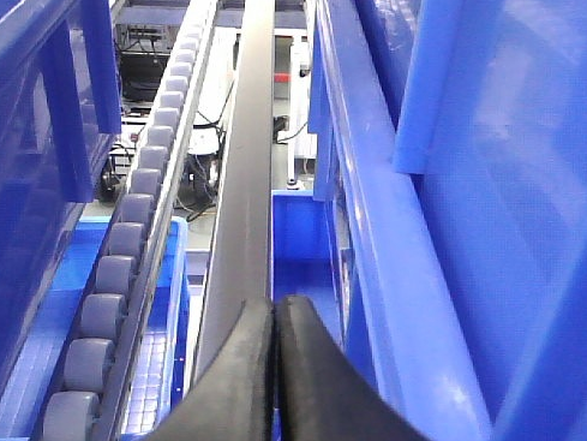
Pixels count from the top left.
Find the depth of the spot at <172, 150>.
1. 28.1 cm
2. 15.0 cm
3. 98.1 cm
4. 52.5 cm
4
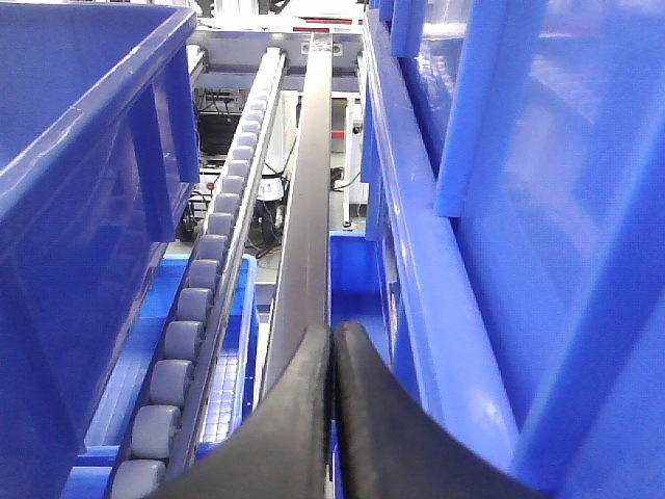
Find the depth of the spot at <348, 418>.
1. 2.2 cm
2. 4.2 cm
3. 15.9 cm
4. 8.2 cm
4
